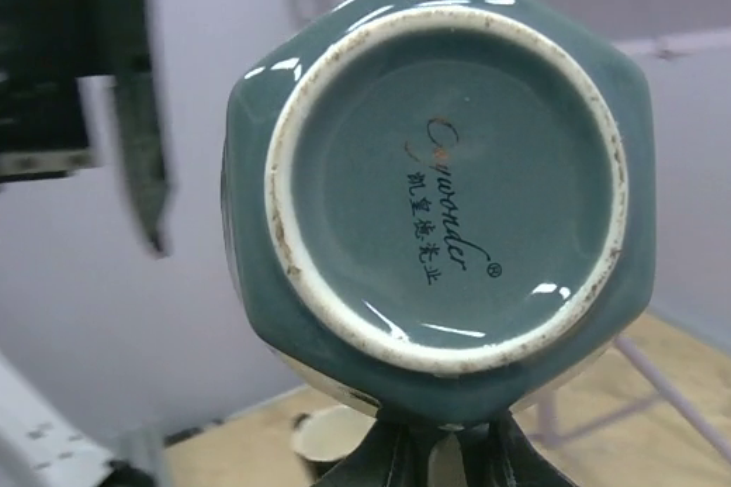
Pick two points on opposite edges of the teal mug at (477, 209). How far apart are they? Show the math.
Real span ≈ 6.2 cm
Endpoints: (224, 209), (654, 209)
Apparent span = 654 - 224 = 430 px
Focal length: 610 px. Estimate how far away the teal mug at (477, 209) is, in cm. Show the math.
Distance = focal length × real span / apparent span = 610 × 6.2 / 430 = 8.8 cm
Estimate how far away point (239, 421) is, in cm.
85.9
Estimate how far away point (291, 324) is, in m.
0.085
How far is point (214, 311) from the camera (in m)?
0.853
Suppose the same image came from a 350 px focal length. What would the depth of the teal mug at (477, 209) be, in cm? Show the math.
Distance = focal length × real span / apparent span = 350 × 6.2 / 430 = 5.0 cm
